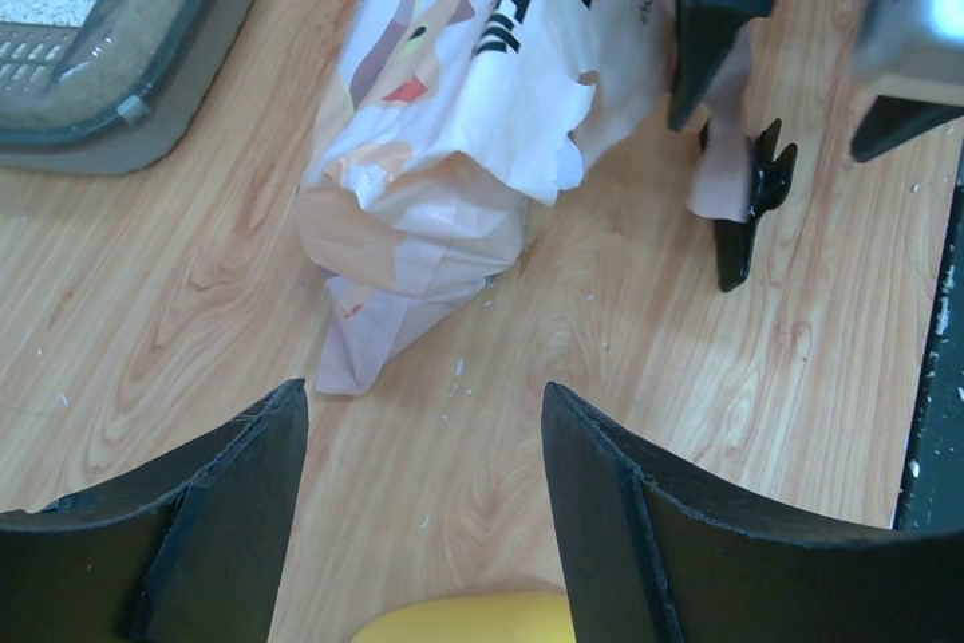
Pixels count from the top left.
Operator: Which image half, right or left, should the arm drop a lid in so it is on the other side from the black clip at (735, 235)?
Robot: left
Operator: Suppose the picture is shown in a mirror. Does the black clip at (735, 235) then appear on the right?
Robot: no
